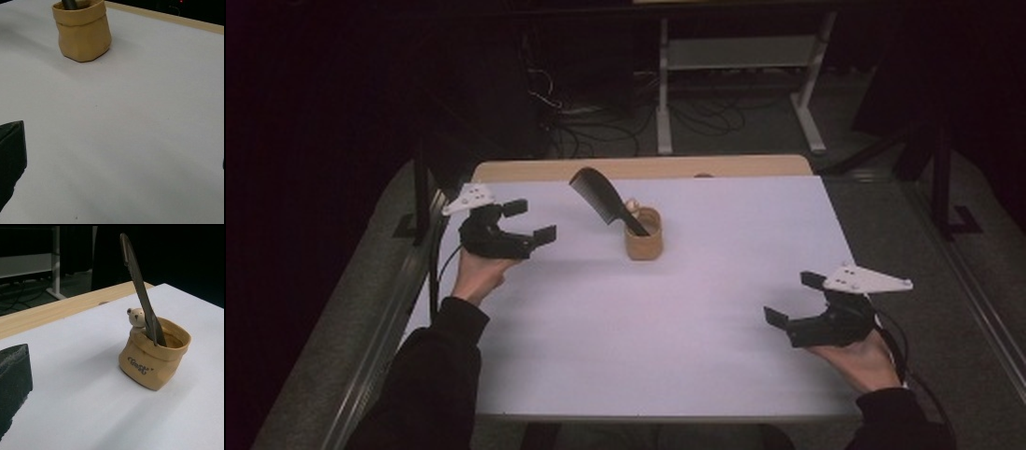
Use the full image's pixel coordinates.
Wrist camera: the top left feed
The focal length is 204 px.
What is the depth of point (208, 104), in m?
0.232
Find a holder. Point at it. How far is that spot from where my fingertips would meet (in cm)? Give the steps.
Where the fingertips would meet: at (120, 123), depth ≈ 11.2 cm
Holder: at (82, 32), depth ≈ 28.3 cm
Ahead = object depth − fingertip depth = 28.3 − 11.2 = 17.1 cm
Right of the fingertips ≈ -3.9 cm
Down from the fingertips ≈ -11.8 cm
Total distance = √(ahead² + right² + down²) = √(17.1² + (-3.9)² + (-11.8)²) = 21.1 cm
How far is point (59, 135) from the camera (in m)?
0.214
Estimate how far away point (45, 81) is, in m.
0.287
